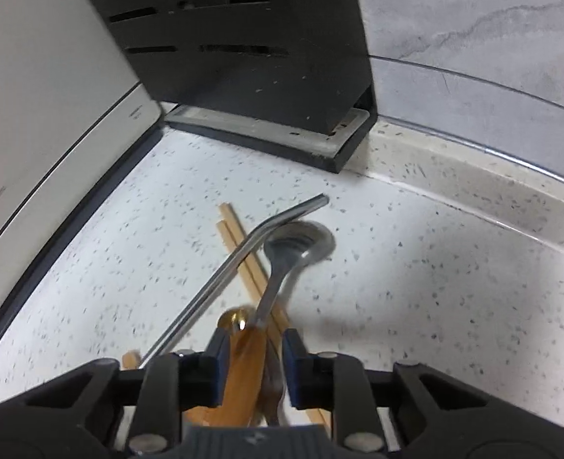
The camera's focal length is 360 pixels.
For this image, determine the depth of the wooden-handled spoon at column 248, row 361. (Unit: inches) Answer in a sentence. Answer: Along the camera's viewing axis, the wooden-handled spoon at column 248, row 361 is 7.1 inches out.
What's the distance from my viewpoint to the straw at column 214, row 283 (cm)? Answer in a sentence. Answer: The straw at column 214, row 283 appears at a camera distance of 23.6 centimetres.
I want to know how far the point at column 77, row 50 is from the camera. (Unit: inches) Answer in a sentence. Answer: The range from the camera to the point at column 77, row 50 is 10.2 inches.
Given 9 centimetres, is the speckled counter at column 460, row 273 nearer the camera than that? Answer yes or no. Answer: No
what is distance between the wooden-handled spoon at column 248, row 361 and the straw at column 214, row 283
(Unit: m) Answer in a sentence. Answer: The segment joining the wooden-handled spoon at column 248, row 361 and the straw at column 214, row 283 has a length of 0.070 metres.
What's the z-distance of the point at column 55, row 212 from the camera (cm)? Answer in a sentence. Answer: From the lens, the point at column 55, row 212 is about 29.7 centimetres away.
